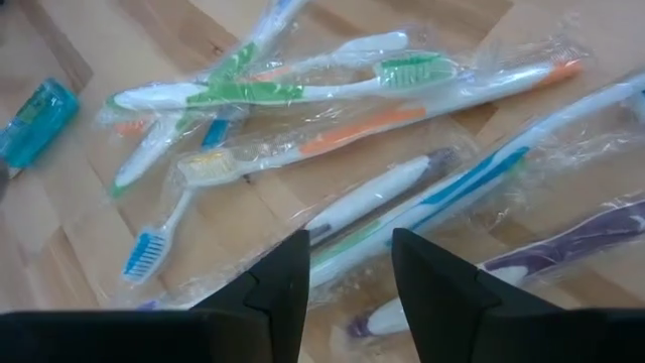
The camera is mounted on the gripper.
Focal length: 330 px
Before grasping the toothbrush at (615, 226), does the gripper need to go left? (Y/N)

N

